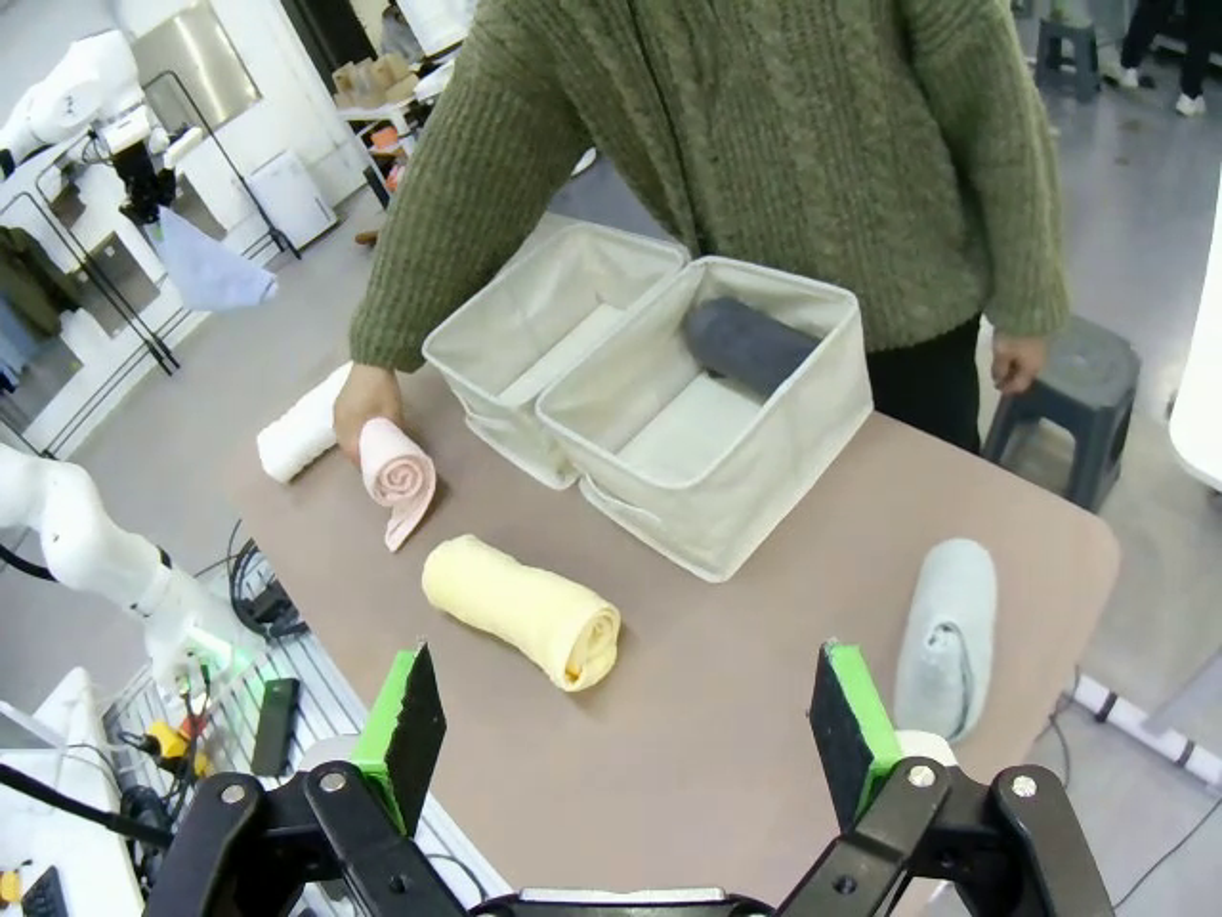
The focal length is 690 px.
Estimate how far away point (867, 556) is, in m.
0.618
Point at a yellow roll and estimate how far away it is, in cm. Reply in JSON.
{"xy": [562, 625], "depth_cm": 57.8}
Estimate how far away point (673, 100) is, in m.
0.611
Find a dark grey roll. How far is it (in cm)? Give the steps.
Position in the image: (736, 342)
Edges: (728, 377), (760, 312)
Span in the image = sqrt((760 - 728)^2 + (377 - 312)^2) = 72 px
Physical span: about 8.1 cm
Distance = focal length * physical span / span in the image = 690 * 8.1 / 72 = 77.6 cm
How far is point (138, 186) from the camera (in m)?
0.766
